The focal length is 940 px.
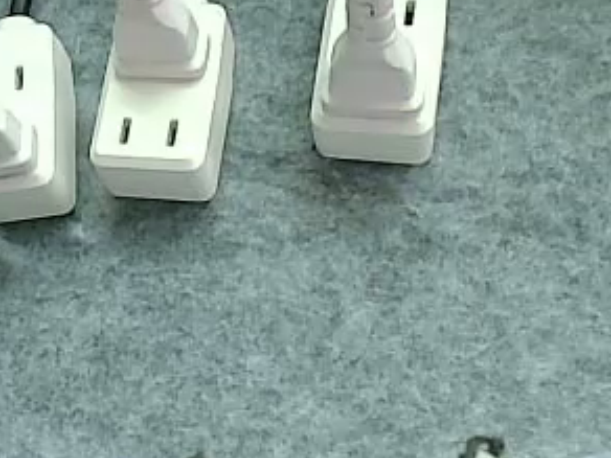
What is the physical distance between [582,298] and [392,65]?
70mm

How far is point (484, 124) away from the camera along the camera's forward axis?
24.4cm

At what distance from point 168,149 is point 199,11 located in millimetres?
39

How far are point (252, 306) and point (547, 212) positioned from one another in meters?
0.075

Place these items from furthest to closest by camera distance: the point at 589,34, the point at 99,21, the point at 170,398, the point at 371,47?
the point at 99,21 > the point at 589,34 > the point at 170,398 > the point at 371,47

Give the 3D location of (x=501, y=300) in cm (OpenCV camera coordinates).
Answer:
(4.6, 1.7, 22.7)

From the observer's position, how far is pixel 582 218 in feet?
0.760

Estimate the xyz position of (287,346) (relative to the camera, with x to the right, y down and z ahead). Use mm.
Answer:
(-4, 29, 230)

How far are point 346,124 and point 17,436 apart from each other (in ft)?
0.368

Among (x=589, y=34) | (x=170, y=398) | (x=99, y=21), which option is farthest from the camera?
(x=99, y=21)

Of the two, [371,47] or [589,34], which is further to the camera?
[589,34]

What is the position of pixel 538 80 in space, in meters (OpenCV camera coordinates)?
(0.058, -0.037, 0.246)

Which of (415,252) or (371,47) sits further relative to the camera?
(415,252)

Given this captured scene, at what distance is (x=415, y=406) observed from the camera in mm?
220

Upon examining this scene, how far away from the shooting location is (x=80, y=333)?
0.238 metres

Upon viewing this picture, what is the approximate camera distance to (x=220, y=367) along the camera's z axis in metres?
0.230

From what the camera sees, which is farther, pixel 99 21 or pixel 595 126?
pixel 99 21

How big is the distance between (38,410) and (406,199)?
107 millimetres

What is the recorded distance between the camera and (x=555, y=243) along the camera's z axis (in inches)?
9.07

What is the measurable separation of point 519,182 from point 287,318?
6.6 cm

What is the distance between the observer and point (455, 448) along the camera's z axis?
21.6 cm

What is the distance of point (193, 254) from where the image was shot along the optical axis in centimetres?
24.1

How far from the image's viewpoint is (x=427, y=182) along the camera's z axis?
24.0cm
